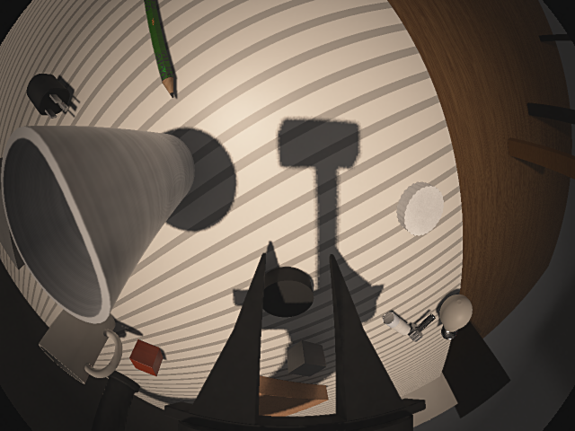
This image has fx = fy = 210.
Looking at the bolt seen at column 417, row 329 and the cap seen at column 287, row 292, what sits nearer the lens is the cap.
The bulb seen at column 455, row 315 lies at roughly 16.0 cm from the camera.
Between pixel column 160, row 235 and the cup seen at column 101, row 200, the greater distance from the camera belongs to pixel column 160, row 235.
